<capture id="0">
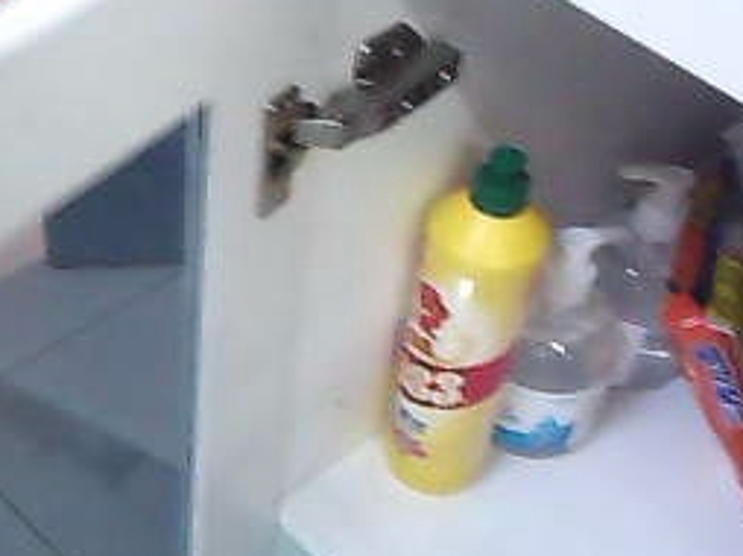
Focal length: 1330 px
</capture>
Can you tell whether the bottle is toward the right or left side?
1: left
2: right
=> 2
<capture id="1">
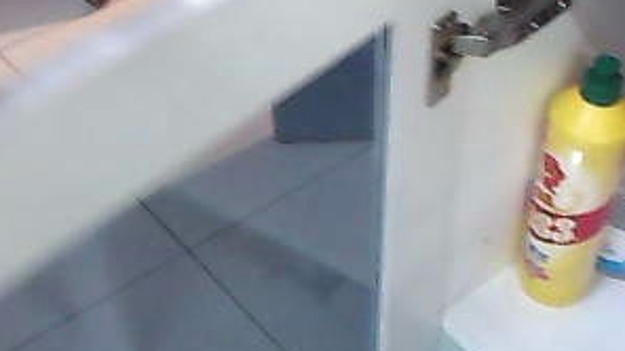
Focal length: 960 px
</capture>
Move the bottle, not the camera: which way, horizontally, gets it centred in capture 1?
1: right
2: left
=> 2
